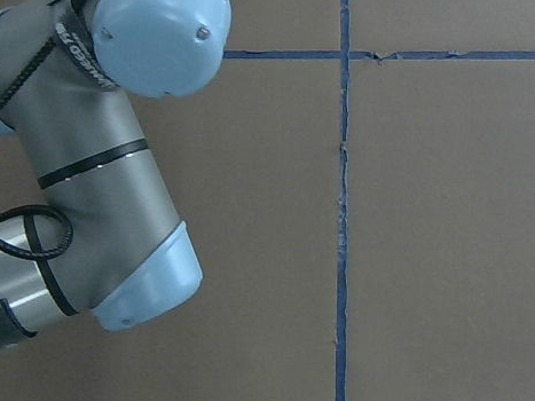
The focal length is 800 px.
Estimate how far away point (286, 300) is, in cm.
79.9
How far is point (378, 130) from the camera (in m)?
0.86
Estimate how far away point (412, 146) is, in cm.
86.0
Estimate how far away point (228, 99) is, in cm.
87.9
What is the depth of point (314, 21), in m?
0.91
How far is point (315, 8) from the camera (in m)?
0.92
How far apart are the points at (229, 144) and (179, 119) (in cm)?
6.3
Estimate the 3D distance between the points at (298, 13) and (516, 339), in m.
0.43
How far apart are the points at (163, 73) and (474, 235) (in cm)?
43.8
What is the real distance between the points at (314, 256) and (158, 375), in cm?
18.9
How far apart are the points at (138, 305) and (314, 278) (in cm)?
31.2
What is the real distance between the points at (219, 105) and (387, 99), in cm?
18.4
